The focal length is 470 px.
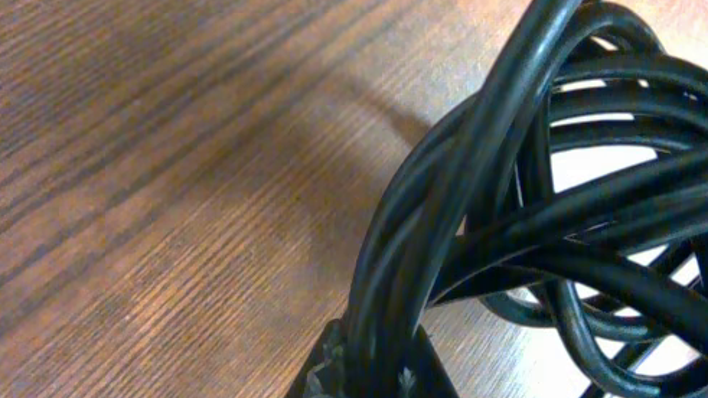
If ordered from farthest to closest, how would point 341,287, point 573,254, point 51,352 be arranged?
point 341,287 > point 51,352 > point 573,254

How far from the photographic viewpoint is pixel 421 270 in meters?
0.08

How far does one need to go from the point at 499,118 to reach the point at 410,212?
25 millimetres

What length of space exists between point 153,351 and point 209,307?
0.063 feet

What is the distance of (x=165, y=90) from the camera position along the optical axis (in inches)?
5.96

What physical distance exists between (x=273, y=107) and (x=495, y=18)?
11.2 cm

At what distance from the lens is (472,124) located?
75mm

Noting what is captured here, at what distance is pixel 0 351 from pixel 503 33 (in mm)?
212

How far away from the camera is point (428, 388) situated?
0.221 ft

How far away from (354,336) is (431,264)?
0.02 m

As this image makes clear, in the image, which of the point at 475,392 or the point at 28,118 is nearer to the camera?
the point at 28,118

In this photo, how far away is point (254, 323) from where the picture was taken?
0.15 m

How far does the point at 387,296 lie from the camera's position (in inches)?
3.33

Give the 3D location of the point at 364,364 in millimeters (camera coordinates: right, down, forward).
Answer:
(2, 29, 85)

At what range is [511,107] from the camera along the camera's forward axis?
7.4 cm

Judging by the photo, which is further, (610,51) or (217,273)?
(217,273)

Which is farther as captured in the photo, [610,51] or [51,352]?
[51,352]

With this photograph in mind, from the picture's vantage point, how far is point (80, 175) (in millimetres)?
141

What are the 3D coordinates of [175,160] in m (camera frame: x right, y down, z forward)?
(-0.056, -0.012, 0.151)

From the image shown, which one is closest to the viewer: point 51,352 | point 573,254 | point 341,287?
point 573,254

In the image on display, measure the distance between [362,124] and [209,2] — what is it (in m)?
0.07

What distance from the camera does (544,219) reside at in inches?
3.05

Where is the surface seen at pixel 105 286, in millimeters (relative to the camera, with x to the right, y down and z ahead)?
(-71, 25, 141)
